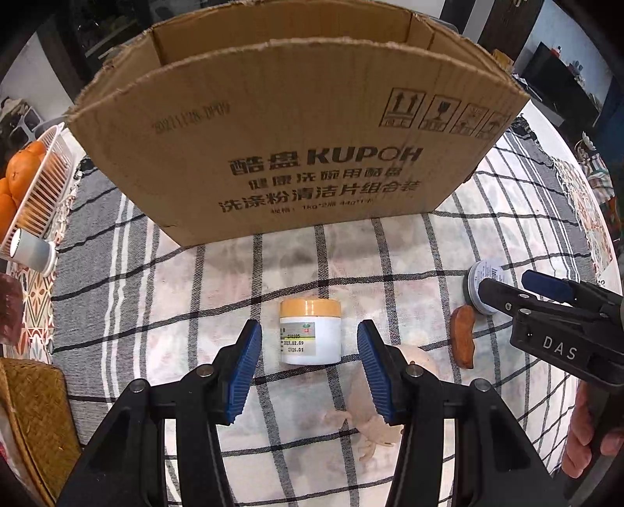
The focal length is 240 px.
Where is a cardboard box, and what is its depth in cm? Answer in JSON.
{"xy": [234, 120], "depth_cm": 7.9}
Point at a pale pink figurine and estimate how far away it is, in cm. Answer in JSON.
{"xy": [360, 414], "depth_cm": 12.5}
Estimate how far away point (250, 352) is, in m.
0.100
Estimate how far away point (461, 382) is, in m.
0.160
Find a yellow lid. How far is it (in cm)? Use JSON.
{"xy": [289, 307], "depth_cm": 14.2}
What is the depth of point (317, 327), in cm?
13.6
